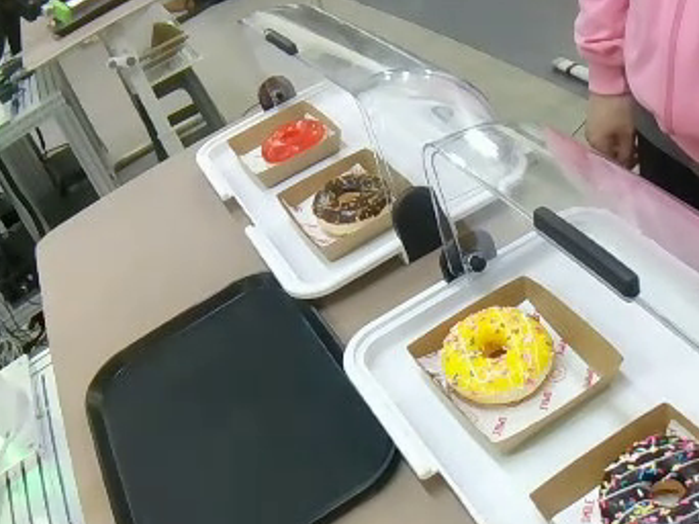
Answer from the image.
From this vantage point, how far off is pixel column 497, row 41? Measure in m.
About 2.989 m.

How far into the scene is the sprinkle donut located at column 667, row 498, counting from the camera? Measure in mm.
About 434 mm.

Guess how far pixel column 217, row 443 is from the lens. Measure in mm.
About 673 mm.

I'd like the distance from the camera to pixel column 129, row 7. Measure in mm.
About 1915 mm.

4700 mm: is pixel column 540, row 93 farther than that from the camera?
Nope.

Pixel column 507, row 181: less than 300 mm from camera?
Nope.

